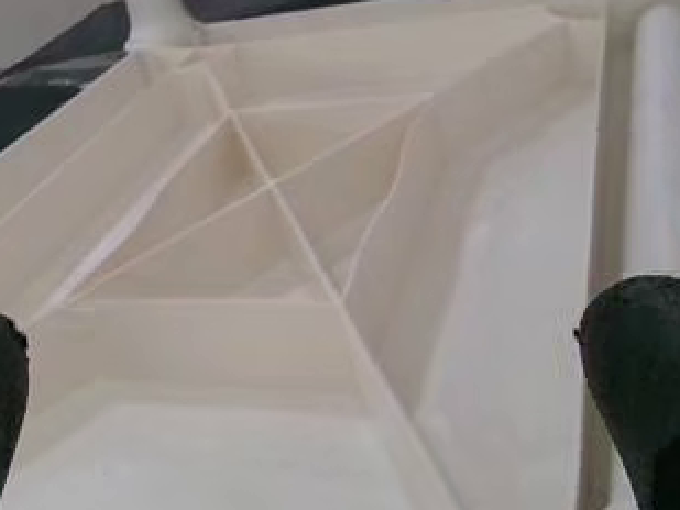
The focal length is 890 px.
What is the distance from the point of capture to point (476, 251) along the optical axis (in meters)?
0.32

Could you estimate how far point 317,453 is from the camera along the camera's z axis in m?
0.25

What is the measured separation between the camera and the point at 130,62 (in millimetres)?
621

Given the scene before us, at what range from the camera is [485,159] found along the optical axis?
38.6 cm

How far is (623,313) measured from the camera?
0.317 feet

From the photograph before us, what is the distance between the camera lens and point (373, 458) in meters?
0.24

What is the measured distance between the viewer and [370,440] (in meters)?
0.25

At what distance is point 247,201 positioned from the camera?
1.157ft

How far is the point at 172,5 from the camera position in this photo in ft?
2.09
